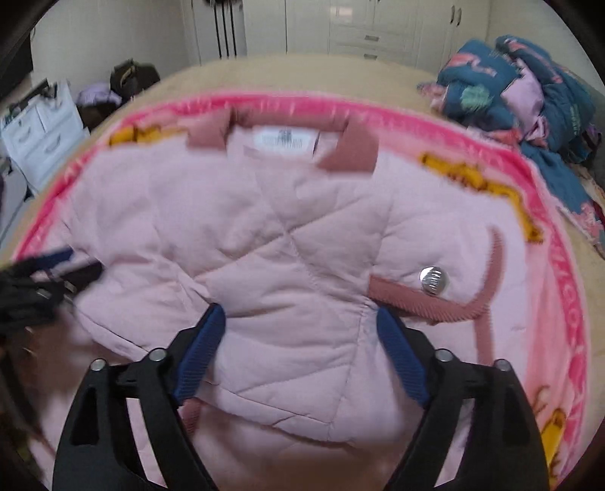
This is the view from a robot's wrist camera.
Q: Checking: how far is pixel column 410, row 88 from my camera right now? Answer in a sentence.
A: In this image, the depth of pixel column 410, row 88 is roughly 62.3 centimeters.
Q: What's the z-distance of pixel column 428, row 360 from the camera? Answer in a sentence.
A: By my estimate, pixel column 428, row 360 is 6.7 centimeters from the camera.
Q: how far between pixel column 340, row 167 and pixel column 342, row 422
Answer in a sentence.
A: A string stretched from pixel column 340, row 167 to pixel column 342, row 422 would measure 20.9 centimeters.
